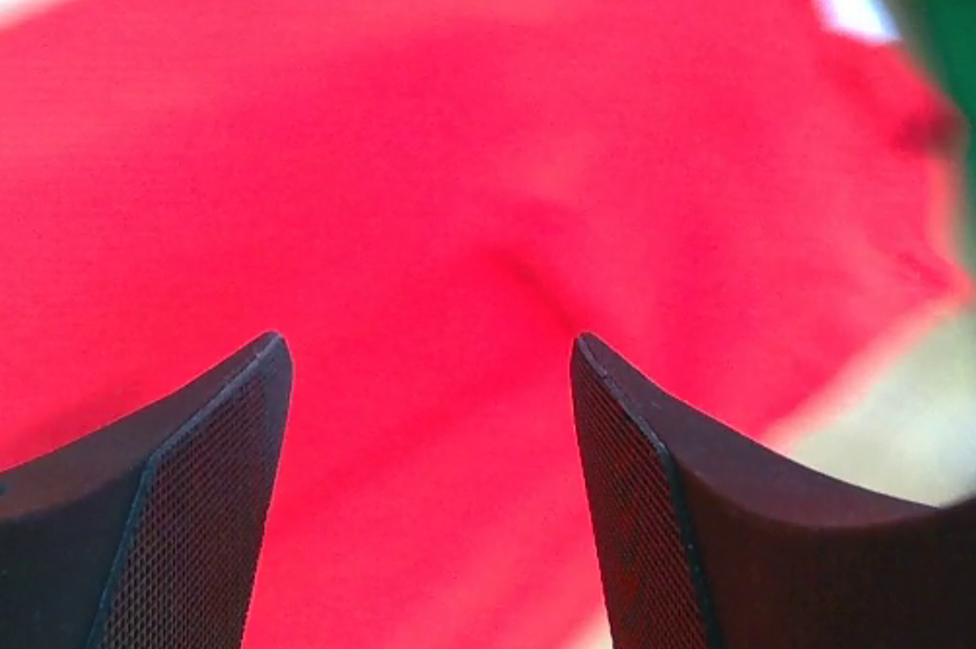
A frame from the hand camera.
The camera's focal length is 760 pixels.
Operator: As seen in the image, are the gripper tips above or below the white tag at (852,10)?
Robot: Below
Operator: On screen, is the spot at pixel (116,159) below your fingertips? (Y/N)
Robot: N
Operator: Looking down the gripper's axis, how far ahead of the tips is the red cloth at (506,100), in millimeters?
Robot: 119 mm
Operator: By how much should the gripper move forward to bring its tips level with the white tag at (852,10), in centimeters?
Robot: 22 cm
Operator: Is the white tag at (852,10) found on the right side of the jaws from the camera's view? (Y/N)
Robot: Y
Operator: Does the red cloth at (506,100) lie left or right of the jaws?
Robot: Right
